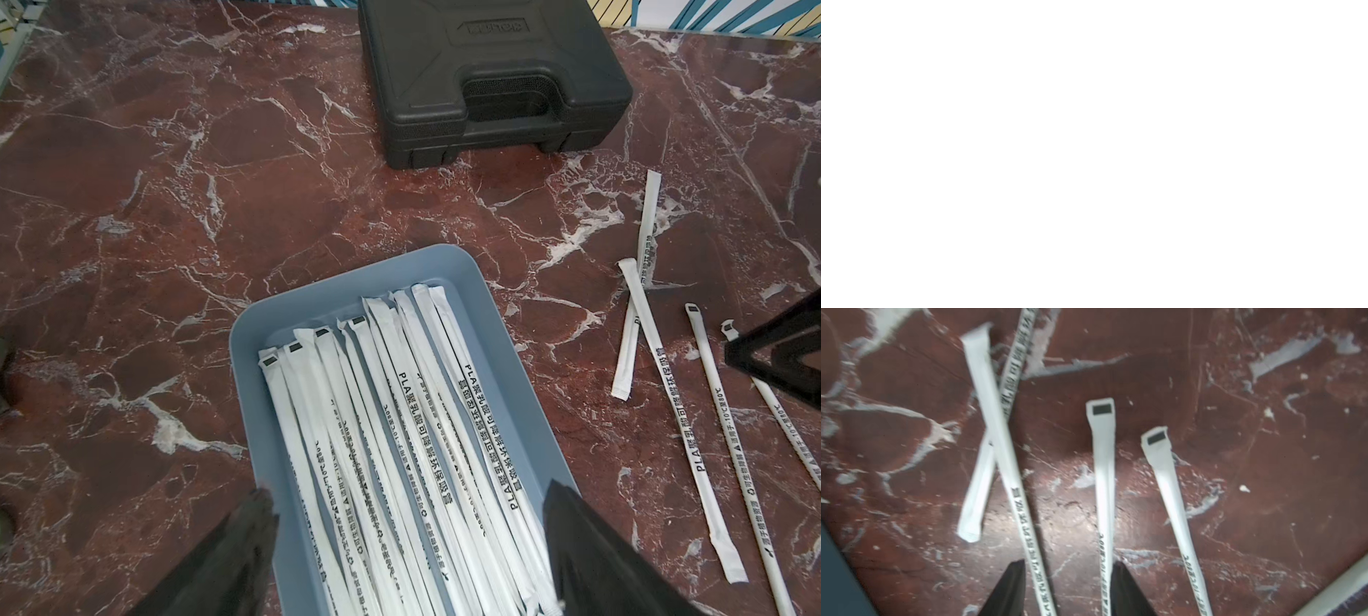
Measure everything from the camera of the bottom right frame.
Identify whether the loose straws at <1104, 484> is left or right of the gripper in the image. Right
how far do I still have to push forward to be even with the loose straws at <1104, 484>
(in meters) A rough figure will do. 0.05 m
